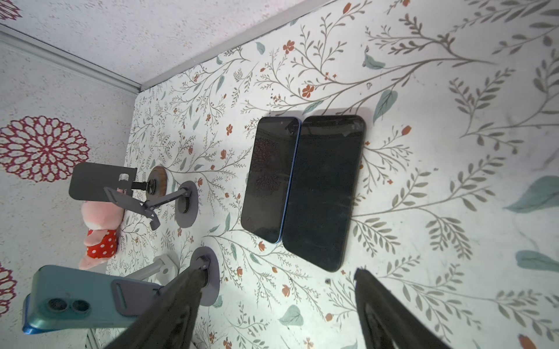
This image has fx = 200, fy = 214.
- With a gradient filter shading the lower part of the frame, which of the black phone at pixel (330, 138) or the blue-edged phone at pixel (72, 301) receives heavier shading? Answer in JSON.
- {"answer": "the blue-edged phone"}
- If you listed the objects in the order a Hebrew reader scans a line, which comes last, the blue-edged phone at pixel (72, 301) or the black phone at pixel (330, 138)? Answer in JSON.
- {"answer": "the blue-edged phone"}
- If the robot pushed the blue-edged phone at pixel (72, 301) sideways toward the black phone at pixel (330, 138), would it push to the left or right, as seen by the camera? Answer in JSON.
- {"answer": "right"}
